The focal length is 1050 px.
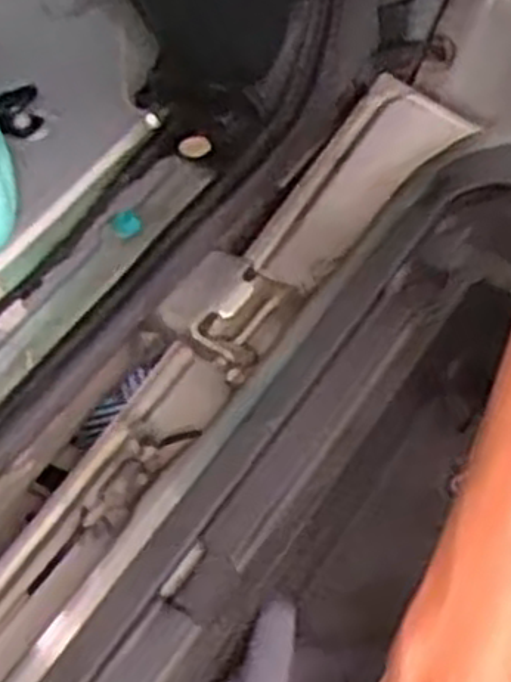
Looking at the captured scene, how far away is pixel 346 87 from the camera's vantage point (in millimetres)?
807

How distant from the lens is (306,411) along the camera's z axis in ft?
1.881

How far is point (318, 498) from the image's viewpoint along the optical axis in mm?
543

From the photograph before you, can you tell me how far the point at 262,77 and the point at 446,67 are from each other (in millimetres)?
154

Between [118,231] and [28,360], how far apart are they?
0.375 ft

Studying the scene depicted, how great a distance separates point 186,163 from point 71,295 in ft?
0.434

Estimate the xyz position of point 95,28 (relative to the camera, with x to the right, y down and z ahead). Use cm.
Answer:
(-11.6, -22.6, 82.9)

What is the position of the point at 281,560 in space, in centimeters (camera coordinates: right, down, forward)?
(1.3, 11.0, 52.1)

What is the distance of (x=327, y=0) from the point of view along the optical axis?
0.755m

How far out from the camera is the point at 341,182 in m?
0.765

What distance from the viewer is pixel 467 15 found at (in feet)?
2.583

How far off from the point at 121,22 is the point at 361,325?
0.352 m

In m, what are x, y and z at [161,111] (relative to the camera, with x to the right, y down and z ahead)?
(-0.062, -0.152, 0.748)

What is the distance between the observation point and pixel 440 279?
641 millimetres

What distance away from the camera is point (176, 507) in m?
0.523

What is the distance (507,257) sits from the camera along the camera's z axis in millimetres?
650

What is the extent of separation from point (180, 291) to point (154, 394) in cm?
6.7
